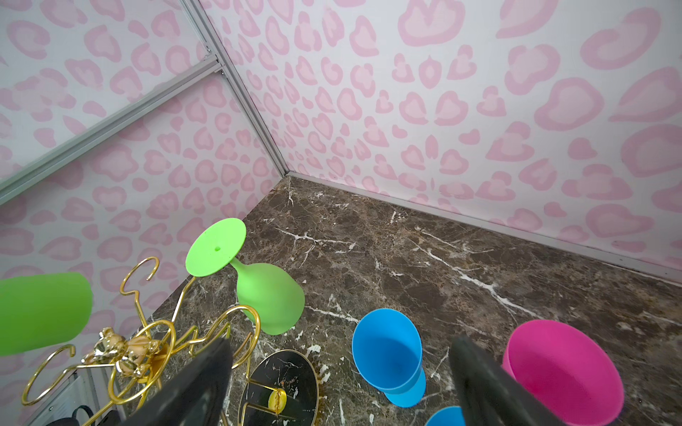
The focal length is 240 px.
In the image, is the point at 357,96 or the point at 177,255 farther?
the point at 177,255

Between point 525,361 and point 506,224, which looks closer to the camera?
point 525,361

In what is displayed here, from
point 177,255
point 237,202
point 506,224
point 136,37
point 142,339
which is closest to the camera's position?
point 142,339

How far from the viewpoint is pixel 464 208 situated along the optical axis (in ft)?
1.855

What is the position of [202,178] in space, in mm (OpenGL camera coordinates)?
(-435, 106, -759)

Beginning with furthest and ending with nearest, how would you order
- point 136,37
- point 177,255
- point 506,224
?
point 177,255 > point 136,37 > point 506,224

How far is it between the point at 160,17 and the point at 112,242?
55.0cm

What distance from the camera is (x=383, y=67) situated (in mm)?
455

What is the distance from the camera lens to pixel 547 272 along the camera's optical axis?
0.429 m

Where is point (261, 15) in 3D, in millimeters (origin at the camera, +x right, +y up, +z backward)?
(-174, 421, -538)

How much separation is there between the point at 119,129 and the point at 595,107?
2.925ft

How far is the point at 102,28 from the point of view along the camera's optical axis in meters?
0.524

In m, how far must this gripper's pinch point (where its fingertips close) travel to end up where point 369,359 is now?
0.266

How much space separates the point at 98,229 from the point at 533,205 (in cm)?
99.7

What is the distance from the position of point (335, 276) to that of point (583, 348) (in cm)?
41.2

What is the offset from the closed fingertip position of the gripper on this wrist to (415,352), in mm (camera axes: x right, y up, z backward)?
(104, -125, -229)

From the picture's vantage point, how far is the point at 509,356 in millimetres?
259

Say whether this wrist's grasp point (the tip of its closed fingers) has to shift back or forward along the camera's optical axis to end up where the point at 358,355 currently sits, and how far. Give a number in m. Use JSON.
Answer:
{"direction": "forward", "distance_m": 0.205}

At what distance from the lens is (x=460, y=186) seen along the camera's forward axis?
1.745 feet

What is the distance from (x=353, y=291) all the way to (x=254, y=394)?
25.5cm

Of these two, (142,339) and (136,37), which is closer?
(142,339)

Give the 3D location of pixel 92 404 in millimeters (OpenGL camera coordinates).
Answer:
(-572, -412, -551)

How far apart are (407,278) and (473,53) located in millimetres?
388

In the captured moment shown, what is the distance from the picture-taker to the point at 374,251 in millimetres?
573

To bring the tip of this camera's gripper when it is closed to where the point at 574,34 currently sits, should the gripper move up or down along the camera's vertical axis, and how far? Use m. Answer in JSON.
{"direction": "up", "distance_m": 0.255}

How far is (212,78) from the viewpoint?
708 mm

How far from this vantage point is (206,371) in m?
0.078
